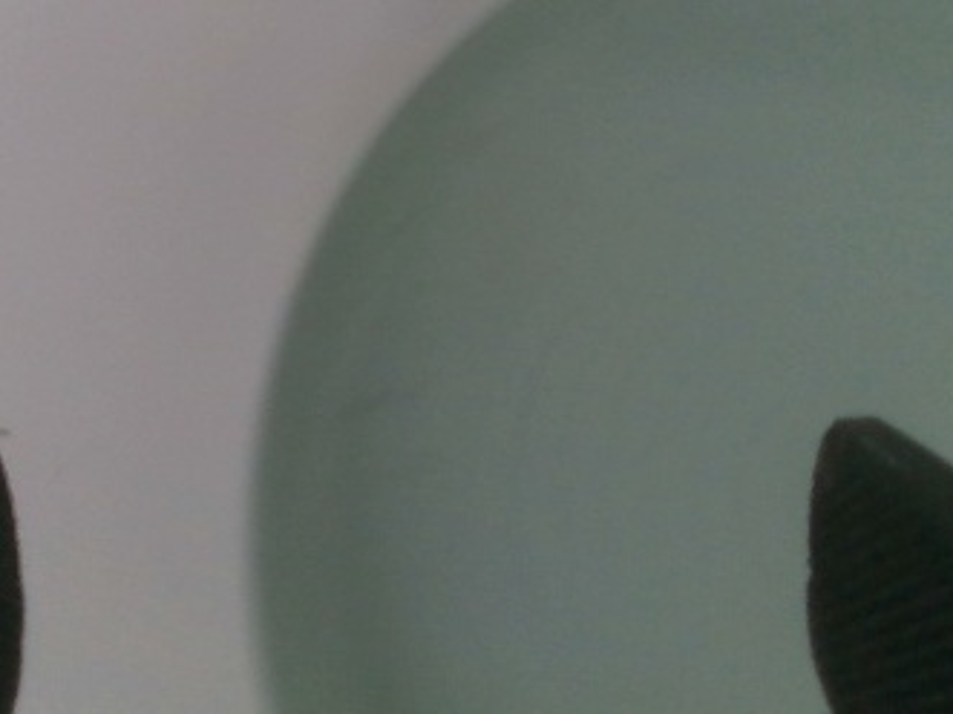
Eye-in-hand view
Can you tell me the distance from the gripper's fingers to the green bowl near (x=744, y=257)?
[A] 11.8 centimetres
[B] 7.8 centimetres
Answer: [A]
